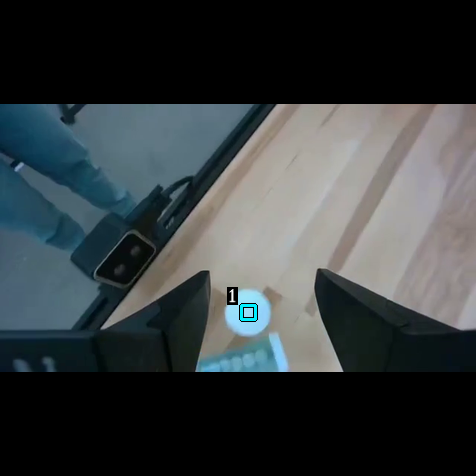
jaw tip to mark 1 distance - 39 mm.
